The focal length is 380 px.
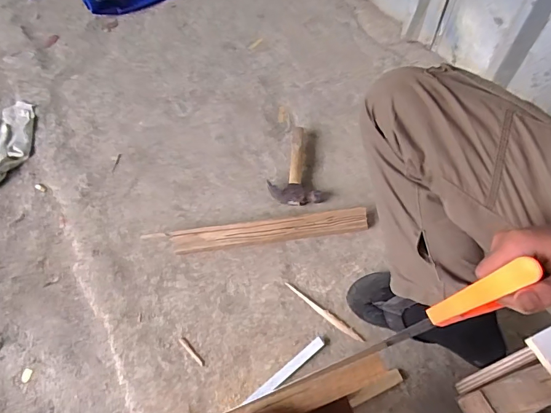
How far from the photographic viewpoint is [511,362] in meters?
0.579

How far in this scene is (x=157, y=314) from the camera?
763 mm

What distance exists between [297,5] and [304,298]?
0.998 m

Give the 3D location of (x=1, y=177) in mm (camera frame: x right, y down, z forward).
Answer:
(-667, -71, 930)

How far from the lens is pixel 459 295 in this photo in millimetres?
340

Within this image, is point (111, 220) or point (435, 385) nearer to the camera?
point (435, 385)

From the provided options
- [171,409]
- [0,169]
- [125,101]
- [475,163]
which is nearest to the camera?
[475,163]

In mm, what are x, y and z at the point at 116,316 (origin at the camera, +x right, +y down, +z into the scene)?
(-317, 220, 762)

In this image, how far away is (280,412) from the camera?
0.452m

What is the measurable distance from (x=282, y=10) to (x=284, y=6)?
22 millimetres

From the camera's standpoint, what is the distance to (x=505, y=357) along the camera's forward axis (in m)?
0.589

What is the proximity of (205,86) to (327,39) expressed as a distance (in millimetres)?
421

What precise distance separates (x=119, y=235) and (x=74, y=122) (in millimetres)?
381

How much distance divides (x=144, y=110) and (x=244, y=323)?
0.641m

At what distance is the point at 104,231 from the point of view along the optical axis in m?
0.856

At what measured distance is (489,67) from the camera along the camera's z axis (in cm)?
94.6

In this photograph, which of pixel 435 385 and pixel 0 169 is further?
pixel 0 169

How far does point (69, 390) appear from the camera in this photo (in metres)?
0.711

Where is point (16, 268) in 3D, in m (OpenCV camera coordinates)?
(-0.568, 0.137, 0.836)

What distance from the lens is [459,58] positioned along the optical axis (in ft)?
3.372

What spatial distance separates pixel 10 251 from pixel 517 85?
1.243 metres

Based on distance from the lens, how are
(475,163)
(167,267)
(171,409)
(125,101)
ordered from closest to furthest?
(475,163) < (171,409) < (167,267) < (125,101)

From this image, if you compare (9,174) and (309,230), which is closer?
(309,230)
